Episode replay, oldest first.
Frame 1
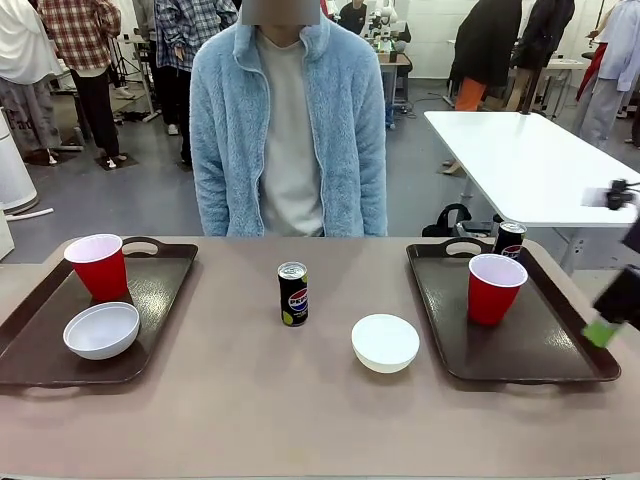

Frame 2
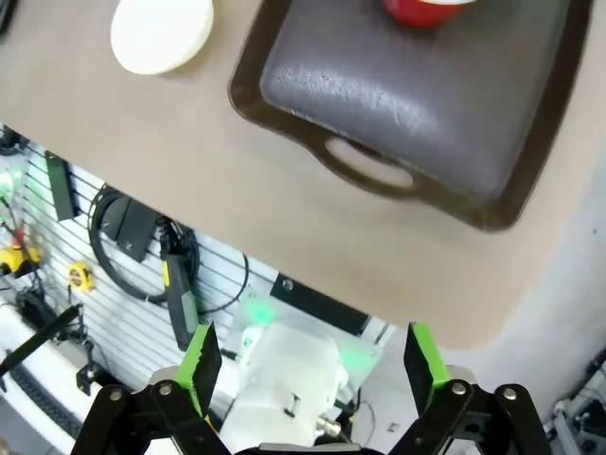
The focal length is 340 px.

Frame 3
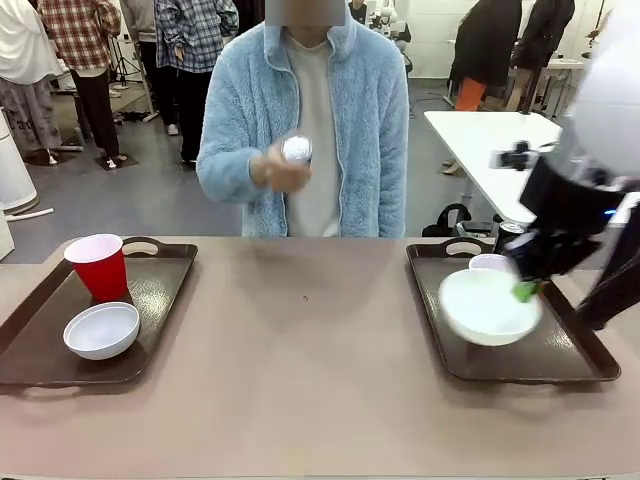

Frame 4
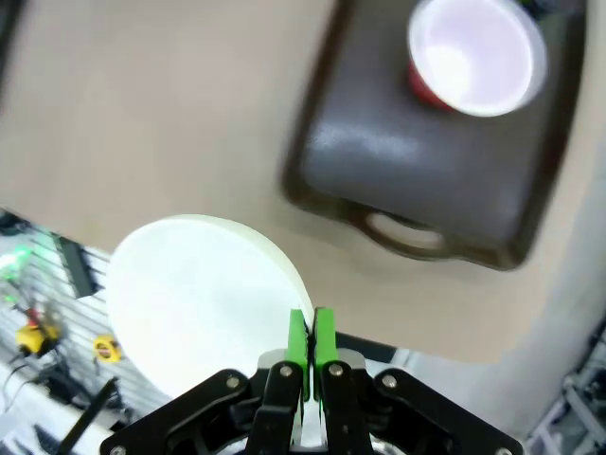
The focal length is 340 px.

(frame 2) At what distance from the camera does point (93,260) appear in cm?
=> 60.1
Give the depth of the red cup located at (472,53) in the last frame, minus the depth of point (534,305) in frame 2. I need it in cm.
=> -104.5
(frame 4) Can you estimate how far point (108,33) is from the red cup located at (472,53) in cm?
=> 40.3
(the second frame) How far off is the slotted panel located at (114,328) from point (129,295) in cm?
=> 12.1
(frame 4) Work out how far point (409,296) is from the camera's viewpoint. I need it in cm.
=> 37.5
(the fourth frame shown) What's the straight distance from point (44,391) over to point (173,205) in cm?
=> 72.6
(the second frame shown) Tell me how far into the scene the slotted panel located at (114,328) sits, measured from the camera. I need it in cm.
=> 65.3
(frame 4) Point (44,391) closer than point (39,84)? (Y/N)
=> N
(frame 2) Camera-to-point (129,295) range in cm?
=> 60.8
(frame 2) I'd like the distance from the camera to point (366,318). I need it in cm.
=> 50.5
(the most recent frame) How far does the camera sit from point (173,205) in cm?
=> 37.2
